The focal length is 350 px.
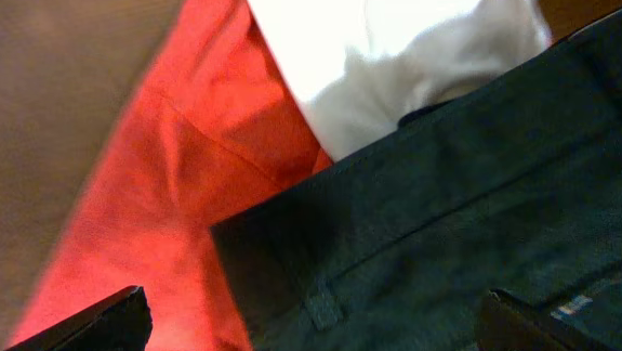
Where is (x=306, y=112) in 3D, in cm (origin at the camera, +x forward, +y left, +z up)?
(19.6, 0.2, 3.5)

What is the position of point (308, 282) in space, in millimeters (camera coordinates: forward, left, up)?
(165, 1, -50)

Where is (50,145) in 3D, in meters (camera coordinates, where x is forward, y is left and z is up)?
(0.176, 0.132, 0.015)

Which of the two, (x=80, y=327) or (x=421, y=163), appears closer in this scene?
(x=80, y=327)

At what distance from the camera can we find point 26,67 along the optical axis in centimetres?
18.3

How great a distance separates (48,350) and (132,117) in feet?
0.472

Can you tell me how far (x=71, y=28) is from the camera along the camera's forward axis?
0.193 m

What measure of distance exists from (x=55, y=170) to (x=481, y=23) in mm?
249

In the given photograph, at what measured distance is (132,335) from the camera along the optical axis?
87 mm

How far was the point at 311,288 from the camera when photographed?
0.540 feet

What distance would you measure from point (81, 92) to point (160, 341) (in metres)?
0.134

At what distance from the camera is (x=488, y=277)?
16.4 cm

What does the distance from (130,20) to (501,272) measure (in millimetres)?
240

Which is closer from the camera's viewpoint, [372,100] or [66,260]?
[66,260]

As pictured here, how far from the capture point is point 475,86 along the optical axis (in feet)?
0.672

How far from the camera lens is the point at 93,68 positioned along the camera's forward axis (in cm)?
19.1

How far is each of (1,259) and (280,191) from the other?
0.434ft

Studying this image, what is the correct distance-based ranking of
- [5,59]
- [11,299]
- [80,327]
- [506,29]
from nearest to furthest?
1. [80,327]
2. [11,299]
3. [5,59]
4. [506,29]

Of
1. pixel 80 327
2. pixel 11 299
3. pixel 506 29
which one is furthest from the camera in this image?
pixel 506 29

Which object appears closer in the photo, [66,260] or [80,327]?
[80,327]

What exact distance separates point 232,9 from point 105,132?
0.100 meters

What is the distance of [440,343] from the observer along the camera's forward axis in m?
0.156

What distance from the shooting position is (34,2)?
0.631ft
